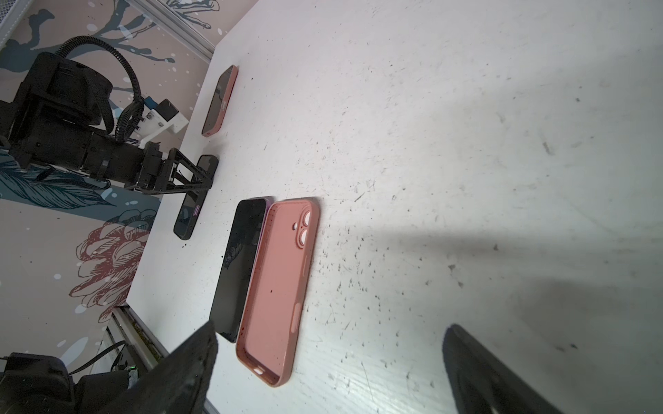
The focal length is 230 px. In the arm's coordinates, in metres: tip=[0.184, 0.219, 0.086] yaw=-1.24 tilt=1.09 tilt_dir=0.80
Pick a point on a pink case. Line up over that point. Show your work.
Pink case: at (280, 286)
Spot straight below the gripper: (405, 330)
Offset right in the image ≈ -0.118 m
Offset up in the image ≈ 0.034 m
Image right, in the arm's axes = (cos(yaw), sin(yaw)) = (cos(-1.24), sin(-1.24)) = (0.325, -0.946)
Image up, in the arm's axes = (-sin(yaw), cos(yaw)) = (0.946, 0.325)
Move = offset right × image right + offset up × image up = -0.118 × (0.325, -0.946) + 0.034 × (0.946, 0.325) = (-0.006, 0.123) m
New position = tip + move = (0.184, 0.219) + (-0.006, 0.123) = (0.178, 0.342) m
Distance to move = √((-0.006)² + 0.123²) = 0.123 m
Lined up before moving (within 0.02 m)? 0.123 ≥ 0.02, so no
